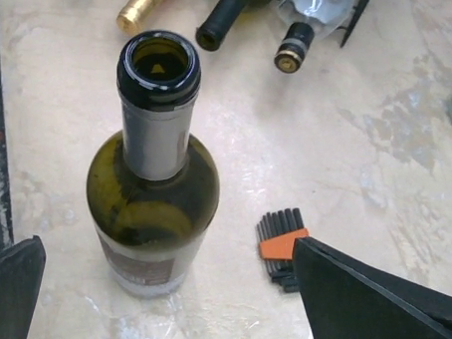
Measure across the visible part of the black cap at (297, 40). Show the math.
True size ≈ 5.7 cm
Opposite edges: (282, 71), (306, 24)
Apparent size = √((306 − 282)² + (71 − 24)²) = 53 px
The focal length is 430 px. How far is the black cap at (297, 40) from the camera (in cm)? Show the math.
Distance = focal length × true size / apparent size = 430 × 5.7 / 53 = 46.2 cm
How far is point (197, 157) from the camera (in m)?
0.222
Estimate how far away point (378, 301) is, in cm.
8.7
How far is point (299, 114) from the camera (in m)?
0.486
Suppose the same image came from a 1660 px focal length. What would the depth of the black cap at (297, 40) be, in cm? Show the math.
Distance = focal length × true size / apparent size = 1660 × 5.7 / 53 = 178.5 cm
